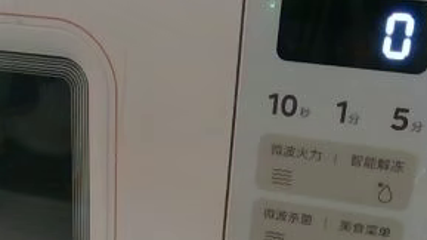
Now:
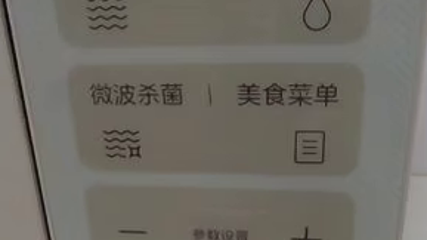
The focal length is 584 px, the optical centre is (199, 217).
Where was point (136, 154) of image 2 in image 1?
out of view
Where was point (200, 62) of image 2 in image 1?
[323, 207]
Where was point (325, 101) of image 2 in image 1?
[383, 235]
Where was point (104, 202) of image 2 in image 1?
out of view
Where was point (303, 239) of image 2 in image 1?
out of view
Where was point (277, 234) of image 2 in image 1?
out of view
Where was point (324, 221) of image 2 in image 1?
out of view
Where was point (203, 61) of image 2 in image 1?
[325, 207]
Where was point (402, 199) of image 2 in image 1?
out of view
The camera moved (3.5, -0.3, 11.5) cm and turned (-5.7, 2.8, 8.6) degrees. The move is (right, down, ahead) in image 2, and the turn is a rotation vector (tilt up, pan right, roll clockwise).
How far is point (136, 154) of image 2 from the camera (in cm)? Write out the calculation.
Match in image 1: out of view, so can't triangulate
Depth by eye ≈ 12.4 cm
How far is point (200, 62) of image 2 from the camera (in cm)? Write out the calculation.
Match in image 1: (323, 207)
Lens distortion: small
Without the rotation = (323, 207) rotated by (5.7, -2.8, -8.6) degrees = (287, 133)
Disparity in x = 287 - 200 = 87 px
Pixels from centre = 287 - 199 = 88 px
Depth = (focal length × move right - pixels from centre × move ahead) / disparity = (584 × 3.5 - 88 × 11.5) / 87 = (2044 - 1012) / 87 = 1032 / 87 = 11.9 cm
